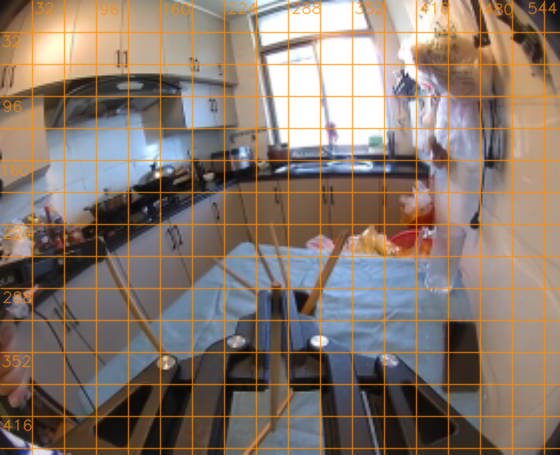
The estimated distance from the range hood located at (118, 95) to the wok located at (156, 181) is 63cm.
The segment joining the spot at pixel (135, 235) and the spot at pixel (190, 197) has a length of 52cm.
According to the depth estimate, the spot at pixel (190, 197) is 141cm from the camera.
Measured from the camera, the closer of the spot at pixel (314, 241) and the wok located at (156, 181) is the spot at pixel (314, 241).
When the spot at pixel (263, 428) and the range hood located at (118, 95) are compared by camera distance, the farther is the range hood located at (118, 95).
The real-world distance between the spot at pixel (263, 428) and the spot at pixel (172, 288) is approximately 116cm.
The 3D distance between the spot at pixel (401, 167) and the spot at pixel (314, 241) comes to 94cm.
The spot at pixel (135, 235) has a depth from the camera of 98cm.
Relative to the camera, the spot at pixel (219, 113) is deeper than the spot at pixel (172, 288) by 65cm.
